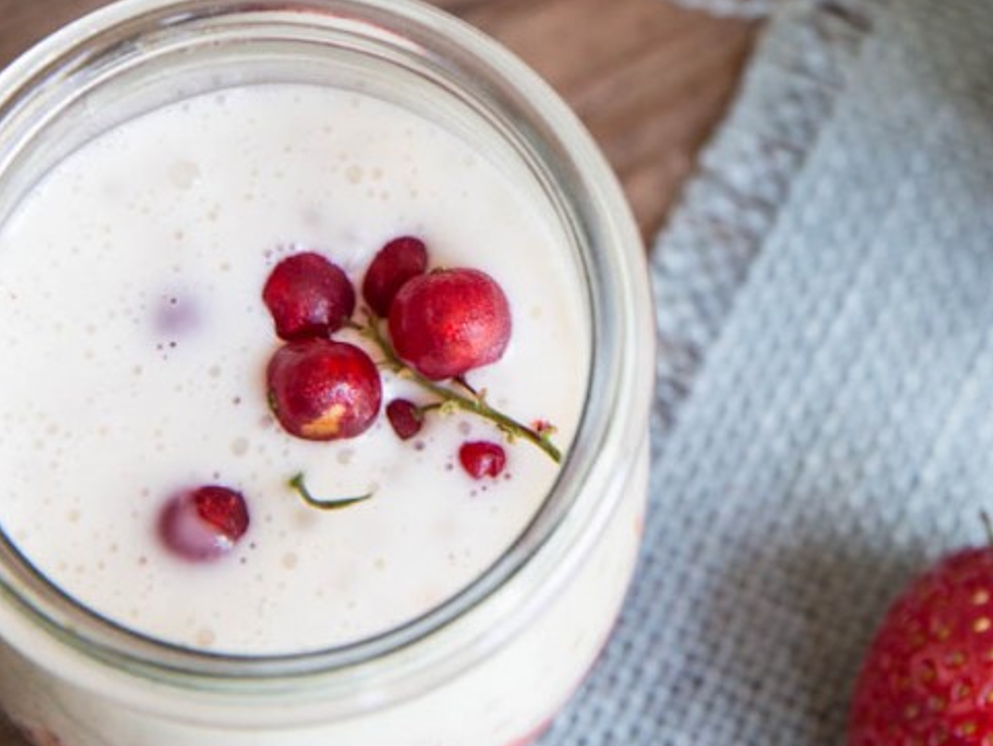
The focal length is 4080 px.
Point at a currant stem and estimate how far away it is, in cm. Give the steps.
Pixel: (456, 392)
Edges: (357, 330), (559, 460)
Apparent size = sqrt((559 - 357)^2 + (460 - 330)^2) = 240 px
Physical size: about 2.3 cm
Depth = focal length * physical size / apparent size = 4080 * 2.3 / 240 = 39.1 cm
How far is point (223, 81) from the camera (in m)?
0.41
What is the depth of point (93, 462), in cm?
39.2
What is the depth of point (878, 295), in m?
0.46
